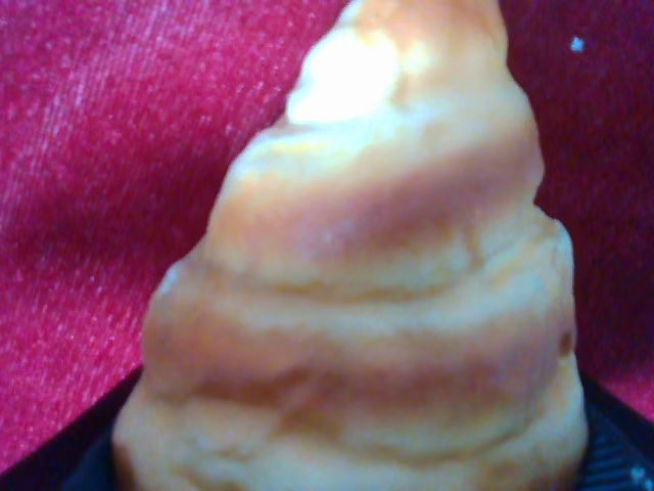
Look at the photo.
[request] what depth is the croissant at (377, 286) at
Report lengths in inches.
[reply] Roughly 3.0 in.
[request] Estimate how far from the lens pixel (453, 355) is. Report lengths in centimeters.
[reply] It's 7.5 cm away.
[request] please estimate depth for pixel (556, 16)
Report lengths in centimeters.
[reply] About 9.6 cm from the camera.
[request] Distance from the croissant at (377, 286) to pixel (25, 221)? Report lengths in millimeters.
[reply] Close to 72 mm.
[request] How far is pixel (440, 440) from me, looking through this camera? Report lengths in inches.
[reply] Roughly 3.0 in.
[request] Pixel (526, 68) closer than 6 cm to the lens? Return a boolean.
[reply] false
